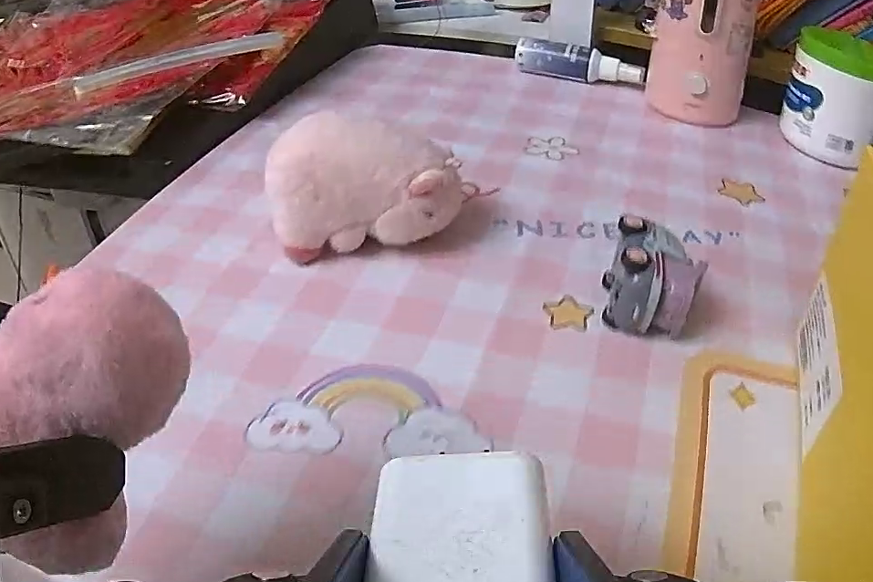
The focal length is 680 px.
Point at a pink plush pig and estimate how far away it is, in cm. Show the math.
Position in the image: (357, 184)
Edge pixels: (266, 194), (459, 162)
Size in pixels = sqrt((459 - 266)^2 + (194 - 162)^2) = 196 px
True size: about 10.8 cm
Distance = focal length * true size / size in pixels = 680 * 10.8 / 196 = 37.5 cm
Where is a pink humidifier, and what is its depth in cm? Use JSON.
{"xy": [700, 24], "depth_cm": 46.4}
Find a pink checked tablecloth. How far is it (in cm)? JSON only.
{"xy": [481, 345], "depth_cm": 33.4}
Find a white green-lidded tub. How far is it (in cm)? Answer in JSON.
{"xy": [836, 93], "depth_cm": 45.2}
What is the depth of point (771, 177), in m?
0.470
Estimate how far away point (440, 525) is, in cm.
13.8
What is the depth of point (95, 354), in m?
0.135
